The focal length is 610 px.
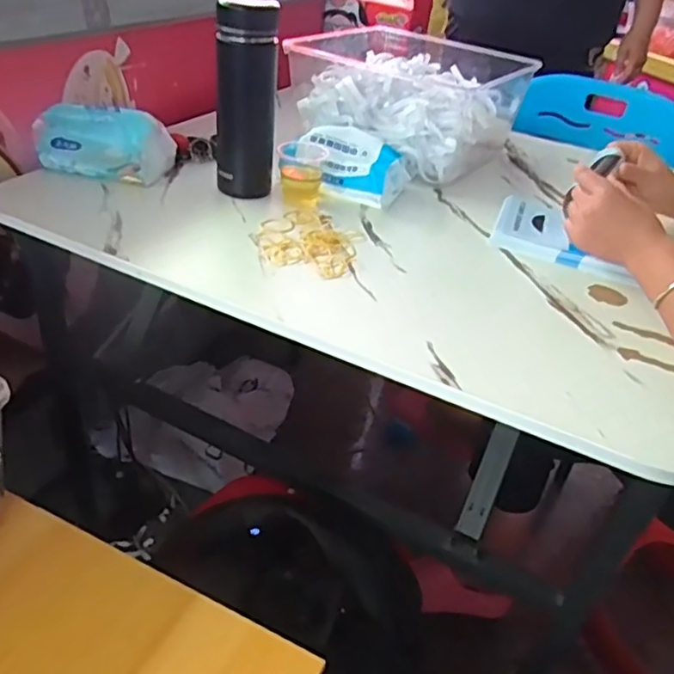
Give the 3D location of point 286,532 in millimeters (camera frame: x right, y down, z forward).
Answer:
(-54, 209, 651)

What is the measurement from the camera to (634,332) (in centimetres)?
60.6

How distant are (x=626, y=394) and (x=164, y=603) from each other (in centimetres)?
42.3

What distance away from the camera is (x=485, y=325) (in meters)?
0.59

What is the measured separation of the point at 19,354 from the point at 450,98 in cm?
74.0

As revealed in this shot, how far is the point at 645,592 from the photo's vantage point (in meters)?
1.26

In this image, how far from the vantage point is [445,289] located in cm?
63.5

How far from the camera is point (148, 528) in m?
1.21

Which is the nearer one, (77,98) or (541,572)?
(77,98)

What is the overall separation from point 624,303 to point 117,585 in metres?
0.56

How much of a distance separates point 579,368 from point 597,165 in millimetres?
308

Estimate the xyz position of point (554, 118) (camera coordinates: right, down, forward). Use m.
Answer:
(0.460, -0.462, 1.287)

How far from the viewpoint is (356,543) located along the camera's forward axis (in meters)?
0.97

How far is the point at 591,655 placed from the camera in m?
1.04

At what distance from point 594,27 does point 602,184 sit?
1134 mm

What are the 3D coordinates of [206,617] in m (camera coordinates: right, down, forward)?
(-0.105, 0.227, 0.493)

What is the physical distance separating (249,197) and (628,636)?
1.14 m

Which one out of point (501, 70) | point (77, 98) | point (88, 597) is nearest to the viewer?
point (88, 597)

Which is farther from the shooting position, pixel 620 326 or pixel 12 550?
pixel 620 326

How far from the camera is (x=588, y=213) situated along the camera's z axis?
25.59 inches

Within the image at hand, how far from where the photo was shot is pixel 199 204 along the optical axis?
769 millimetres

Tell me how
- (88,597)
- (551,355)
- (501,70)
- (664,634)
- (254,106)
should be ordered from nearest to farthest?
(88,597), (551,355), (254,106), (501,70), (664,634)

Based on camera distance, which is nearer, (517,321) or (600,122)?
(517,321)
